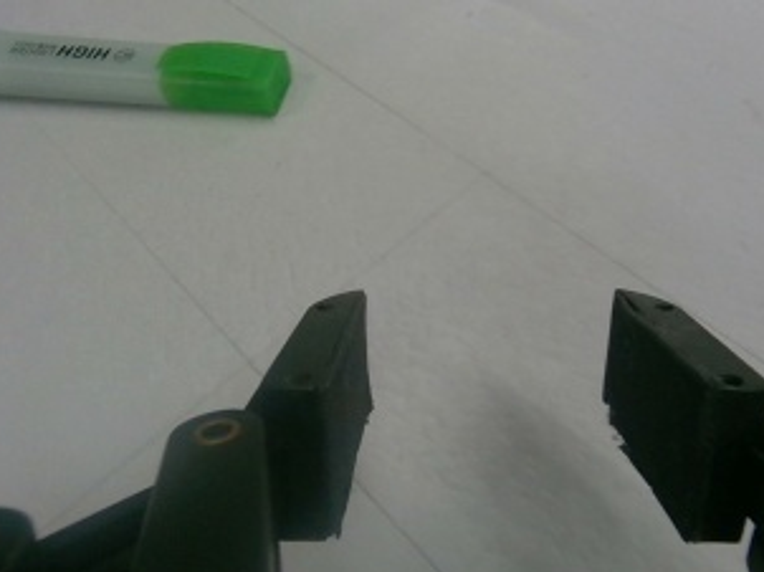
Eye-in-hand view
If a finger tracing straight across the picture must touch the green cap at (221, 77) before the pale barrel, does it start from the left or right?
Right
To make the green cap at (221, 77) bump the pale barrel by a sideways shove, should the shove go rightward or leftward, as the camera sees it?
Leftward
